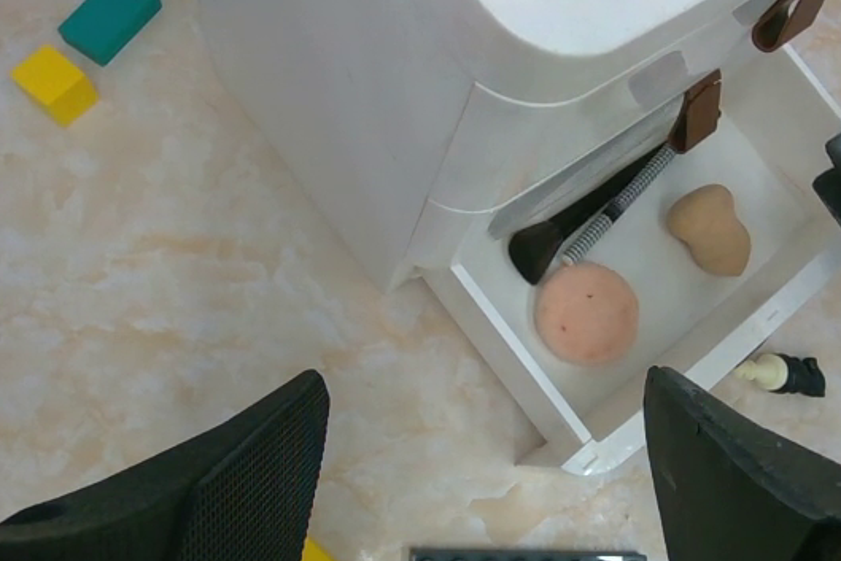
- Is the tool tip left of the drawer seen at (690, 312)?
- Yep
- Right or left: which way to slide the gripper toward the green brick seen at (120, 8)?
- Left
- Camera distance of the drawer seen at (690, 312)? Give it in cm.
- About 40.8 centimeters
